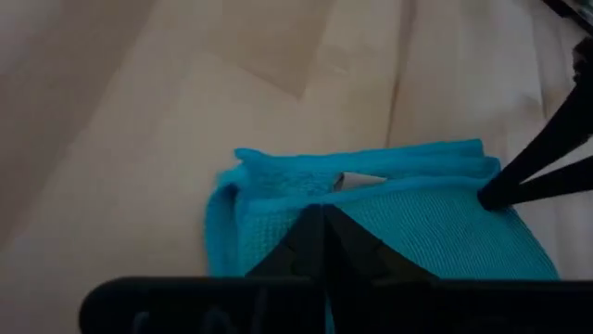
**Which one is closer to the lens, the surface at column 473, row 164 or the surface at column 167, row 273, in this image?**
surface at column 167, row 273

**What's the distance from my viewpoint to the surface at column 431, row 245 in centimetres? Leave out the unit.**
13.3

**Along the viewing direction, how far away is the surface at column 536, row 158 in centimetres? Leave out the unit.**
13.3

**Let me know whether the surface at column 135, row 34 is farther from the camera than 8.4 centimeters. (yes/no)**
Yes.

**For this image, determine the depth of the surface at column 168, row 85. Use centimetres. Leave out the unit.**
11.7

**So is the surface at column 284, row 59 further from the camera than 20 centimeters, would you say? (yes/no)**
No.

